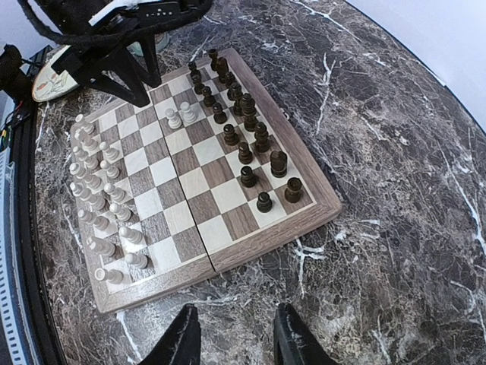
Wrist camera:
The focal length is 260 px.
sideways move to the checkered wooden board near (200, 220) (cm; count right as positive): -4
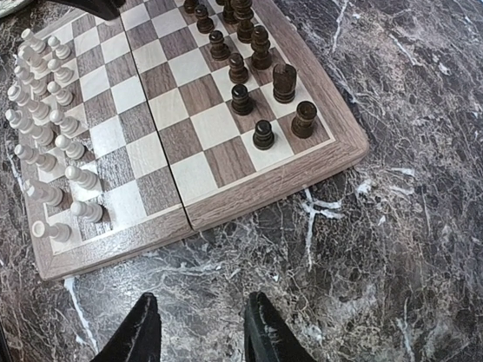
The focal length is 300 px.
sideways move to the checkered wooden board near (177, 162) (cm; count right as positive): -2
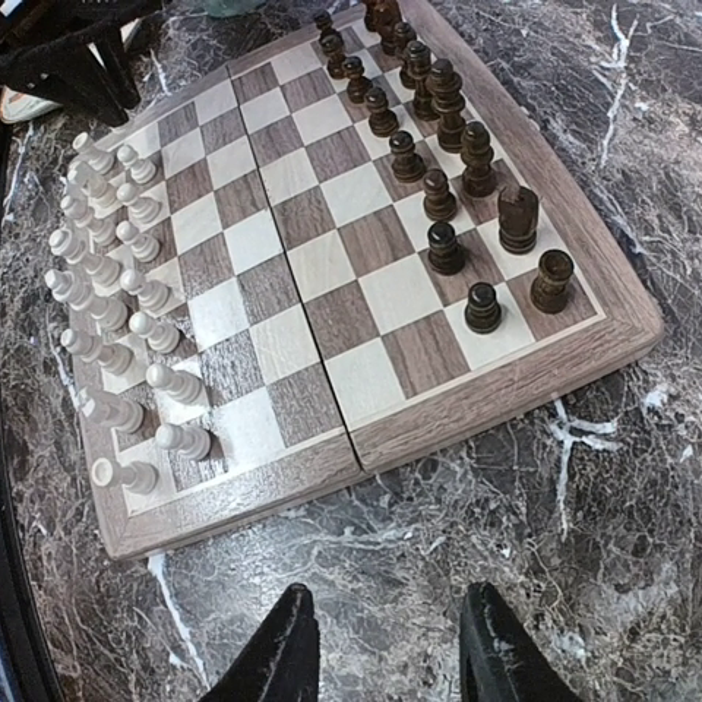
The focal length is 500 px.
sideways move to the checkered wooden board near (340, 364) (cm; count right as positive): -2
